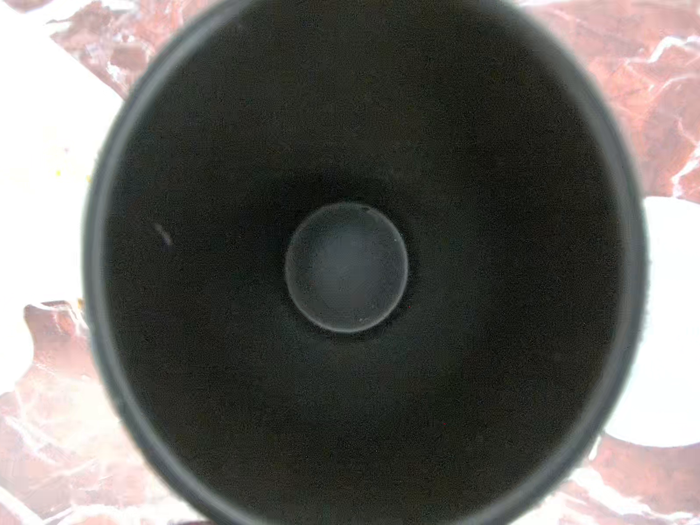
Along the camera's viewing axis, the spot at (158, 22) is 15.7 cm out.
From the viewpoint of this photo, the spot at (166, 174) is 5.6 cm away.
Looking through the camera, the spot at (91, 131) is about 15.4 cm away.
